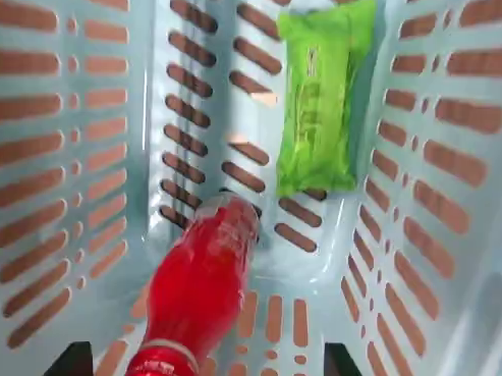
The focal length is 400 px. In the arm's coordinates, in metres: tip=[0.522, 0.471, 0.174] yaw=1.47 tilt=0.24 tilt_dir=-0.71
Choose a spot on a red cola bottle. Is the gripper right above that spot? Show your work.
Red cola bottle: pixel (198, 298)
Where the gripper would land: (210, 346)
Gap right in the image ≈ -0.009 m
Gap up in the image ≈ 0.009 m
Image right, in the arm's axes = (cos(yaw), sin(yaw)) = (cos(1.47), sin(1.47)) = (0.101, 0.995)
Image up, in the arm's axes = (-sin(yaw), cos(yaw)) = (-0.995, 0.101)
Move = gap right × image right + gap up × image up = -0.009 × (0.101, 0.995) + 0.009 × (-0.995, 0.101) = (-0.010, -0.008) m
New position = tip + move = (0.522, 0.471) + (-0.010, -0.008) = (0.512, 0.463) m
Length of the move = √((-0.010)² + (-0.008)²) = 0.013 m
Lined up (within 0.02 m)? 0.013 < 0.02, so yes
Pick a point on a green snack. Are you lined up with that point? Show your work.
Green snack: pixel (322, 94)
Where the gripper would land: (210, 346)
Gap right in the image ≈ 0.048 m
Gap up in the image ≈ 0.092 m
Image right, in the arm's axes = (cos(yaw), sin(yaw)) = (cos(1.47), sin(1.47)) = (0.101, 0.995)
Image up, in the arm's axes = (-sin(yaw), cos(yaw)) = (-0.995, 0.101)
Move = gap right × image right + gap up × image up = 0.048 × (0.101, 0.995) + 0.092 × (-0.995, 0.101) = (-0.087, 0.057) m
New position = tip + move = (0.522, 0.471) + (-0.087, 0.057) = (0.435, 0.528) m
Length of the move = √((-0.087)² + 0.057²) = 0.104 m
Lined up (within 0.02 m)? 0.104 ≥ 0.02, so no
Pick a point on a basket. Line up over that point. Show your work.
Basket: pixel (28, 115)
Where the gripper would land: (210, 346)
Gap right in the image ≈ -0.093 m
Gap up in the image ≈ 0.086 m
Image right, in the arm's axes = (cos(yaw), sin(yaw)) = (cos(1.47), sin(1.47)) = (0.101, 0.995)
Image up, in the arm's axes = (-sin(yaw), cos(yaw)) = (-0.995, 0.101)
Move = gap right × image right + gap up × image up = -0.093 × (0.101, 0.995) + 0.086 × (-0.995, 0.101) = (-0.095, -0.084) m
New position = tip + move = (0.522, 0.471) + (-0.095, -0.084) = (0.427, 0.387) m
Length of the move = √((-0.095)² + (-0.084)²) = 0.127 m
Lined up to begin with (within 0.02 m)? 0.127 ≥ 0.02, so no
